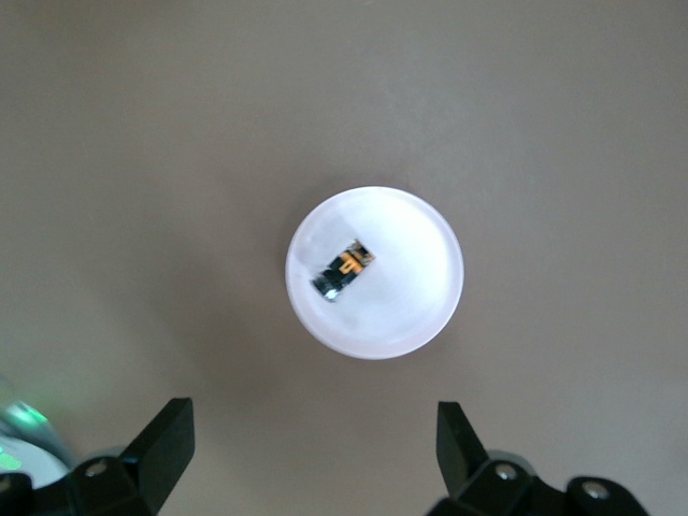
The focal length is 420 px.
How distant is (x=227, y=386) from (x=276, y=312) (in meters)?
0.113

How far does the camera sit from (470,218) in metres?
0.435

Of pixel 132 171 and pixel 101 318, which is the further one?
pixel 101 318

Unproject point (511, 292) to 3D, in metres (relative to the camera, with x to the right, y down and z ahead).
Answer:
(0.176, 0.035, 0.443)

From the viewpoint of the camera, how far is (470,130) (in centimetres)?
42.0

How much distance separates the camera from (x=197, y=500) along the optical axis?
0.525m

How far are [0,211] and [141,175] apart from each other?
0.185 meters

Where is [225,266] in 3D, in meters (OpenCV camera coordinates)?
(-0.138, 0.007, 0.472)

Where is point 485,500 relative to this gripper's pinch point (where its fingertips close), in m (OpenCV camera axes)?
(0.043, -0.005, -0.069)

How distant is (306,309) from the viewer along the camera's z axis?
1.512 feet

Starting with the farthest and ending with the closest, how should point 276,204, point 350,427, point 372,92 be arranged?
point 350,427, point 276,204, point 372,92

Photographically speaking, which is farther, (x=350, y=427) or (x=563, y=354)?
(x=350, y=427)

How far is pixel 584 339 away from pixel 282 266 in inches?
13.27

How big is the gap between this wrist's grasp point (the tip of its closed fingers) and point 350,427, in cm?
35.3

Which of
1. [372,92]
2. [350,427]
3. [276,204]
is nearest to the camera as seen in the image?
[372,92]

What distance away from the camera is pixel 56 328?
0.506 metres

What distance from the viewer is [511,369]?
0.457 m

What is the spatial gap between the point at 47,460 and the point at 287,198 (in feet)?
1.521

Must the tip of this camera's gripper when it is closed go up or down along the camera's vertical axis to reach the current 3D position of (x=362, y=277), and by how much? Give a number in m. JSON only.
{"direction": "up", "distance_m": 0.040}

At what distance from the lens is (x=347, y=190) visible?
444 mm

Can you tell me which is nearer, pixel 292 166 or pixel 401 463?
pixel 292 166

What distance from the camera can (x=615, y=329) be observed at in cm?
43.8

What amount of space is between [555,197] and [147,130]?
440 millimetres

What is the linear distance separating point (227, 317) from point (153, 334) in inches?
3.80

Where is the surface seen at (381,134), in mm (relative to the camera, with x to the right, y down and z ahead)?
(36, -129, 430)

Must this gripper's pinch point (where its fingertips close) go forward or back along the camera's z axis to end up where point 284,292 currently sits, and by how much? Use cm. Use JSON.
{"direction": "forward", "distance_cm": 30.6}

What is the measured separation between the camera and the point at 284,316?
475 mm
